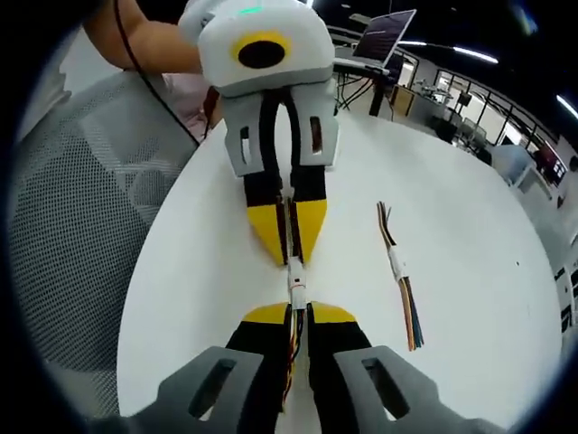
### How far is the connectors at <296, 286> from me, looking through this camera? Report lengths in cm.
~13.4 cm.

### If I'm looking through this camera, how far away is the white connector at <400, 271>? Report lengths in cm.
~14.5 cm.

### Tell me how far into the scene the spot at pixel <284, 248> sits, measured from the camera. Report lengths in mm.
~141 mm.

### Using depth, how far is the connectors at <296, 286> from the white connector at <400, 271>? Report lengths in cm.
~9.2 cm.

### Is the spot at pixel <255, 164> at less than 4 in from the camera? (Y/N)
N.

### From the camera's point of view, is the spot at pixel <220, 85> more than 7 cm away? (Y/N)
Y.

